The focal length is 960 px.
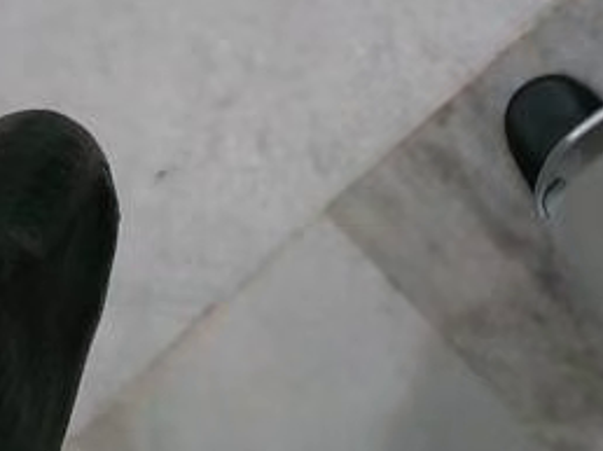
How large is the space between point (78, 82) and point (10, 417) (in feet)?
2.041

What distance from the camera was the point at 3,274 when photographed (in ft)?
0.241

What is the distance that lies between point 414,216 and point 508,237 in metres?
0.062

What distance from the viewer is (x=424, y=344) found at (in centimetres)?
64.1

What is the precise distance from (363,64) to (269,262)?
0.494 ft

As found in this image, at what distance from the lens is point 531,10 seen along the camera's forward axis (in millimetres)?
583

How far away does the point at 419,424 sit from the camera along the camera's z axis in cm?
65.2

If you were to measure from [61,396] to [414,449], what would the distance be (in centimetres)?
59.1

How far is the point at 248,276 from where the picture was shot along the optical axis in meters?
0.663

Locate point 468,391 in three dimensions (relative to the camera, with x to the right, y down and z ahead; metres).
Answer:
(0.113, 0.110, 0.639)

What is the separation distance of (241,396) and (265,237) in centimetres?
11.6

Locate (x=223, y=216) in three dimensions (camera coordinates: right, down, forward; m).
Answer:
(-0.053, -0.007, 0.660)

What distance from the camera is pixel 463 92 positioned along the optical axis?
603 mm

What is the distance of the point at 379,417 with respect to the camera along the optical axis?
0.658m

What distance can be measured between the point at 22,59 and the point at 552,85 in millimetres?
370

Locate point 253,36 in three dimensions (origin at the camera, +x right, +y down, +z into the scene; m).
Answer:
(-0.031, -0.127, 0.631)

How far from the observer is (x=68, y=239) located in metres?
0.087

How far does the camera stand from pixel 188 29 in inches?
25.28
